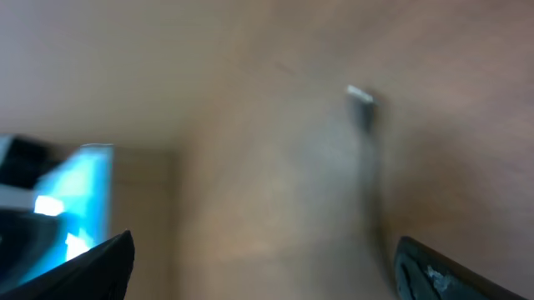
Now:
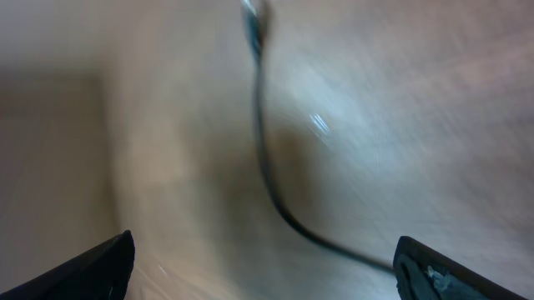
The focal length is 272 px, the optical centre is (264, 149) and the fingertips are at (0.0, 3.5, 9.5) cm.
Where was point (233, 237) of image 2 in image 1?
out of view
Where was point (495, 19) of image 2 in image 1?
out of view
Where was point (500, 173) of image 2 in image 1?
out of view
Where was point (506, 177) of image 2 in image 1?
out of view
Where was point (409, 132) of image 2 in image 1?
out of view
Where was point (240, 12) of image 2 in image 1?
[346, 100]
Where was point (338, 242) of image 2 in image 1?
out of view
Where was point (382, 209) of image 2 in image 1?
out of view
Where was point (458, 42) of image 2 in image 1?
out of view
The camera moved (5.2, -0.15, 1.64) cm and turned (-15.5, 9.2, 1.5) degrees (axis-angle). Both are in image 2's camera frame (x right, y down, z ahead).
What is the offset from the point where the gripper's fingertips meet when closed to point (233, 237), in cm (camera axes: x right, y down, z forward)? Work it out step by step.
Match in image 1: out of view, so can't triangulate
Depth ≈ 26.5 cm
Right of the camera = (x - centre x) * depth / focal length = (233 - 264) * 26.5 / 272 = -3.0 cm
Down from the camera = (y - centre y) * depth / focal length = (237 - 149) * 26.5 / 272 = 8.6 cm
Offset = (right, down, depth) - fingertips = (-3.0, 8.6, 26.5) - (0.0, 3.5, 9.5) = (-3.0, 5.1, 17.0) cm
Is that point where the fingertips would close? no
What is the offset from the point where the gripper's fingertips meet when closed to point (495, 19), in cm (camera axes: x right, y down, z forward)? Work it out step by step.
Match in image 1: out of view, so can't triangulate
Depth ≈ 10.0 cm
Right of the camera = (x - centre x) * depth / focal length = (495 - 264) * 10.0 / 272 = 8.5 cm
Down from the camera = (y - centre y) * depth / focal length = (19 - 149) * 10.0 / 272 = -4.8 cm
Offset = (right, down, depth) - fingertips = (8.5, -4.8, 10.0) - (0.0, 3.5, 9.5) = (8.5, -8.3, 0.5) cm
Is that point where the fingertips would close? no
